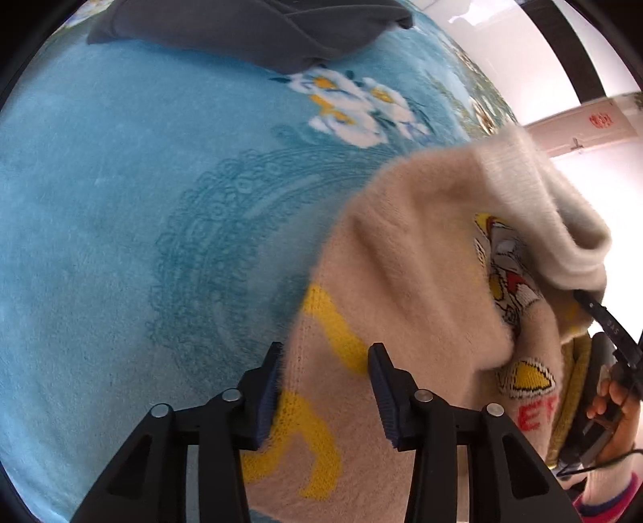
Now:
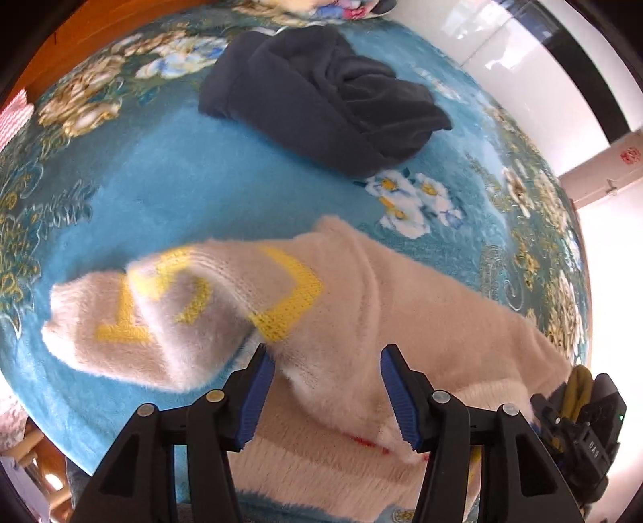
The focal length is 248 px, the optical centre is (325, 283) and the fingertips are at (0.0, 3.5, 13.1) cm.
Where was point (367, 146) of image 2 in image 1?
[296, 32]
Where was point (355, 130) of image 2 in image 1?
[274, 10]
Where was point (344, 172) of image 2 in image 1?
[258, 67]
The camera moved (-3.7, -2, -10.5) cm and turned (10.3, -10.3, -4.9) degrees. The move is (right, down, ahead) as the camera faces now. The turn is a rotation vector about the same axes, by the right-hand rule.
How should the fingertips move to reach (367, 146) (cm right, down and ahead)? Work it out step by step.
Match in image 1: (296, 32)
Lens distortion: too large to triangulate
Depth ≈ 25.3 cm
Right of the camera ≈ 4.9 cm
Down from the camera ≈ -15.9 cm
Offset = (right, down, depth) - fingertips = (4.9, -15.9, 25.3) - (0.0, 3.5, 13.1) = (4.9, -19.4, 12.2) cm
Would the fingertips close on that exact spot? no
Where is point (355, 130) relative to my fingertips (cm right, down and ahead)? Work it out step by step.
Match in image 1: (274, 10)
Lens distortion: too large to triangulate
Depth ≈ 24.3 cm
Right of the camera ≈ 3.4 cm
Down from the camera ≈ -17.5 cm
Offset = (right, down, depth) - fingertips = (3.4, -17.5, 24.3) - (0.0, 3.5, 13.1) = (3.4, -21.0, 11.2) cm
Would the fingertips close on that exact spot? no
